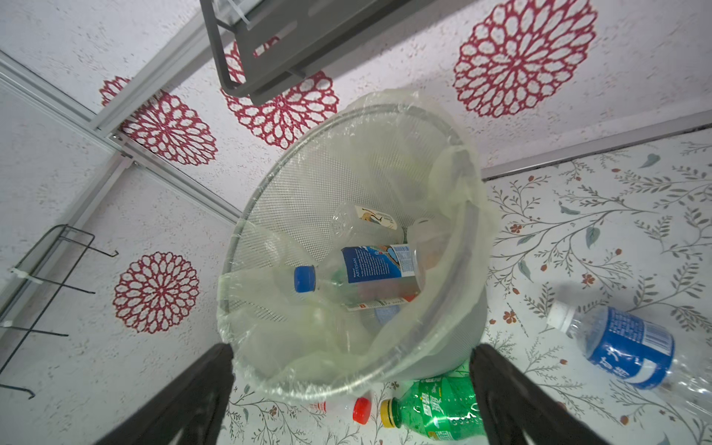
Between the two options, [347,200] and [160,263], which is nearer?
[347,200]

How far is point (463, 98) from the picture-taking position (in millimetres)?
409

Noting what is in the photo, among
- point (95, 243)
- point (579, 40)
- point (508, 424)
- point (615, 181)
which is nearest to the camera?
point (508, 424)

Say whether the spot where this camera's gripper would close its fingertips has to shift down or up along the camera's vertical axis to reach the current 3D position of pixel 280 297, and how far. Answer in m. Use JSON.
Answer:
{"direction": "down", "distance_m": 0.032}

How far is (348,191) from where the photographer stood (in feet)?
1.20

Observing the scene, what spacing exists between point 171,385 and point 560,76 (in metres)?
0.52

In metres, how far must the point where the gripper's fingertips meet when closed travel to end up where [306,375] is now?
0.09

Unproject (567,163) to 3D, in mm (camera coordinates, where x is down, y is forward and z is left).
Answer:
(-86, 416, -359)

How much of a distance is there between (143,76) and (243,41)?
0.664 feet

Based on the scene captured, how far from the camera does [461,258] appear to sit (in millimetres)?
148

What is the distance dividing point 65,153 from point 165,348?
427mm

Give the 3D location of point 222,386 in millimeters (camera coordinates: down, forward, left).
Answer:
(56, 88, 47)

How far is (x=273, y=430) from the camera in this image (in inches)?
17.98

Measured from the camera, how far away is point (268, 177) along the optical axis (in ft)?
1.04

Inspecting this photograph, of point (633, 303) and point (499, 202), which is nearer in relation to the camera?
point (633, 303)

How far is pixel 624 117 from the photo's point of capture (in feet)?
1.32

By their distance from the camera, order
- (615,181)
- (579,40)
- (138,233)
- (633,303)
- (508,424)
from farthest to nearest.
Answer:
(138,233)
(615,181)
(579,40)
(633,303)
(508,424)

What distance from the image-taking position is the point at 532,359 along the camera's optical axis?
1.061 ft

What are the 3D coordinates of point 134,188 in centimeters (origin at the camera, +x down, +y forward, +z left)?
(-6.4, 56.7, 50.0)

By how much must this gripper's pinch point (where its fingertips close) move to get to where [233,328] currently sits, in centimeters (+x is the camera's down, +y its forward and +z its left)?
(3.8, 12.1, 10.4)

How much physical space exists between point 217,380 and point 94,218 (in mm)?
633

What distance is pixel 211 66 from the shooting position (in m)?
0.40

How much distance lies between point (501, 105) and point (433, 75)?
0.13m

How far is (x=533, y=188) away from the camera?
0.42 metres

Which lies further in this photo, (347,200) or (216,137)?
(216,137)

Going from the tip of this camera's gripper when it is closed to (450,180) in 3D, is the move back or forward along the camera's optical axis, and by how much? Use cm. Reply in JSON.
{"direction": "forward", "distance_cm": 9.4}

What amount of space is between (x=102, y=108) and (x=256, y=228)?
472 millimetres
